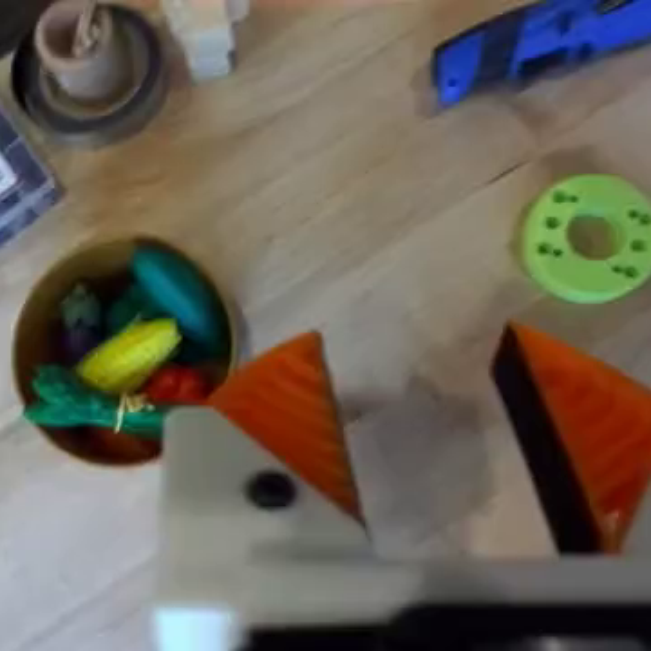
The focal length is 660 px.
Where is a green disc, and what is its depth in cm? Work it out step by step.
Location: (592, 232)
Edges: (592, 176), (592, 302)
Size in pixels = 302 - 176 = 126 px
Actual size ≈ 9.2 cm
Depth = focal length · actual size / size in pixels = 660 · 9.2 / 126 = 48.2 cm
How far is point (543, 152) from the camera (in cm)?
49.2
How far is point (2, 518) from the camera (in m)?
0.48
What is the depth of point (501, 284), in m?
0.47
